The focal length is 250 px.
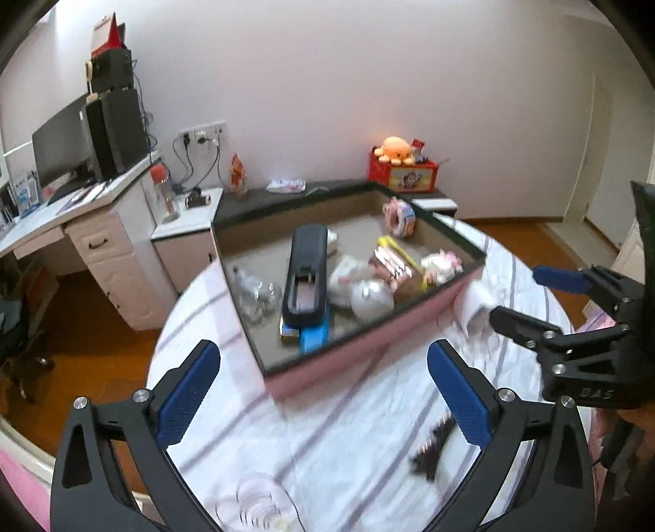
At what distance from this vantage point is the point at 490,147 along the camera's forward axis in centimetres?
124.4

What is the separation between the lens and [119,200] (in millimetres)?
641

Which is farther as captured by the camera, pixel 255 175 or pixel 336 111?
pixel 255 175

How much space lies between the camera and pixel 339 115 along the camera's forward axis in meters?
1.043

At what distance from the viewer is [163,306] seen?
3.079ft

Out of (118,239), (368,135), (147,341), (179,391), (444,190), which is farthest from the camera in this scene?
(444,190)

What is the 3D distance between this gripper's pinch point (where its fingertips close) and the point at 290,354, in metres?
0.109

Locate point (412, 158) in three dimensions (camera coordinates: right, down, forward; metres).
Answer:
(0.438, -0.523, 1.068)

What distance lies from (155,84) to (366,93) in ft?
3.287

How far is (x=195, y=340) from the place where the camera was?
234 mm

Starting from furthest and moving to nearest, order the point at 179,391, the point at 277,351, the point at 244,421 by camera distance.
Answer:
the point at 277,351
the point at 244,421
the point at 179,391

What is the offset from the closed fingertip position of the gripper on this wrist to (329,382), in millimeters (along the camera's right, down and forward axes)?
(8, 65, 76)

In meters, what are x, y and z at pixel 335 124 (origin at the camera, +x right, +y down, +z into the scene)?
(0.074, -0.693, 1.073)

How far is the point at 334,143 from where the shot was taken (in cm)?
113.9

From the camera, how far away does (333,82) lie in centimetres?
92.3

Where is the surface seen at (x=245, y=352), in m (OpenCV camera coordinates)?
(-0.072, 0.080, 0.227)

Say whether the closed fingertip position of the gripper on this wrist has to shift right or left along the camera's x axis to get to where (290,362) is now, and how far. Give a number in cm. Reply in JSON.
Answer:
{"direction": "left", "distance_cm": 2.1}

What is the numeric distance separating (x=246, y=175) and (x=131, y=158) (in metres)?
0.581

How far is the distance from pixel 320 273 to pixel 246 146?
1.054 metres

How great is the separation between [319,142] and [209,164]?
545 mm

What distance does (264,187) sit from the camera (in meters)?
1.205

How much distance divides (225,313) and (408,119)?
4.277 feet

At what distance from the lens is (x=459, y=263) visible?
0.931ft

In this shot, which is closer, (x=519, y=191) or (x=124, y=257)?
(x=124, y=257)

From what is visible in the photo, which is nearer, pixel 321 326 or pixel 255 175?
pixel 321 326

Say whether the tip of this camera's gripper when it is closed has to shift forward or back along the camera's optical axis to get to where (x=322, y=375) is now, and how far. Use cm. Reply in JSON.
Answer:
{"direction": "forward", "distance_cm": 7.1}

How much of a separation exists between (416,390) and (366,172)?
49.68 inches
